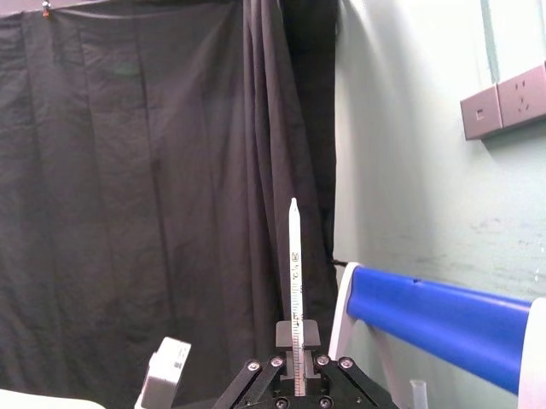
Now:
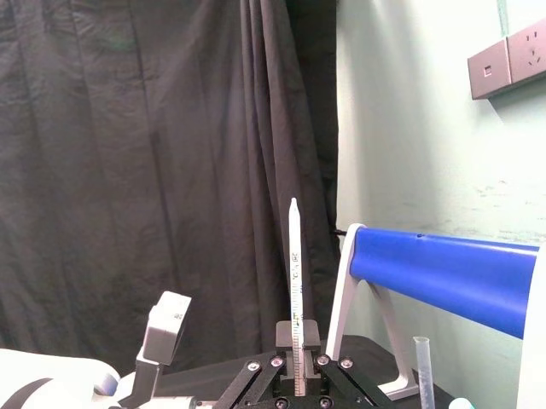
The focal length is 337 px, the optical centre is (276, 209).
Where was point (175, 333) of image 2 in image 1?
[175, 382]
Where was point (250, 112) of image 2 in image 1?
[250, 143]
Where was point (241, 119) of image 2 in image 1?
[241, 149]
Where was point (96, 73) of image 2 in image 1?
[101, 102]
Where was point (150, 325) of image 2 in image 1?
[150, 375]
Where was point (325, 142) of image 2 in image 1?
[323, 173]
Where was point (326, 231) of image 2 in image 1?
[323, 261]
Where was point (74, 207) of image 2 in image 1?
[72, 232]
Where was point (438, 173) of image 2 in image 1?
[434, 208]
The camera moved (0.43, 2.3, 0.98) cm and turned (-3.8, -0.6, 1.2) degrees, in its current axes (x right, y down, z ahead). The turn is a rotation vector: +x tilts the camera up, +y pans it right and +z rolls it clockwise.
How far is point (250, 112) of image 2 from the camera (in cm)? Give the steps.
In image 1: (250, 143)
Lens distortion: small
With the camera's turn undone = (250, 143) rotated by (3.8, 0.6, -1.2) degrees = (252, 120)
Parallax in y = 120 - 112 = 8 px, too small to triangulate
Depth ≈ 103.4 cm
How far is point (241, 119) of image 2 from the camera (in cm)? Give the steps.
In image 1: (241, 149)
Lens distortion: small
With the camera's turn undone = (241, 149) rotated by (3.8, 0.6, -1.2) degrees = (243, 126)
Parallax in y = 126 - 119 = 7 px, too small to triangulate
Depth ≈ 110.2 cm
